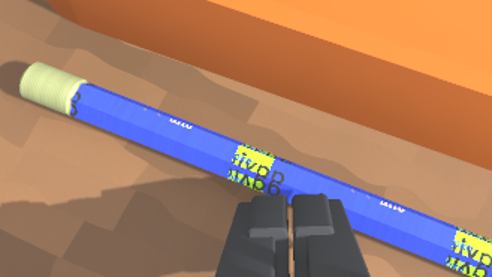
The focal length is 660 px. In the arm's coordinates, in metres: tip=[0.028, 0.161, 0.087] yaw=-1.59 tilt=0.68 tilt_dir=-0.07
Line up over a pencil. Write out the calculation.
Pencil: at (301, 180)
Where the gripper would land, going straight down: (288, 246)
Error right in the image ≈ 0.003 m
Error up in the image ≈ 0.012 m
Image right, in the arm's axes = (cos(yaw), sin(yaw)) = (cos(-1.59), sin(-1.59)) = (-0.019, -1.000)
Image up, in the arm's axes = (-sin(yaw), cos(yaw)) = (1.000, -0.019)
Move = error right × image right + error up × image up = 0.003 × (-0.019, -1.000) + 0.012 × (1.000, -0.019) = (0.012, -0.003) m
Target = tip + move = (0.028, 0.161) + (0.012, -0.003) = (0.040, 0.158) m
Distance to move = √(0.012² + (-0.003)²) = 0.012 m
Lined up already (within 0.02 m)? 0.012 < 0.02, so yes
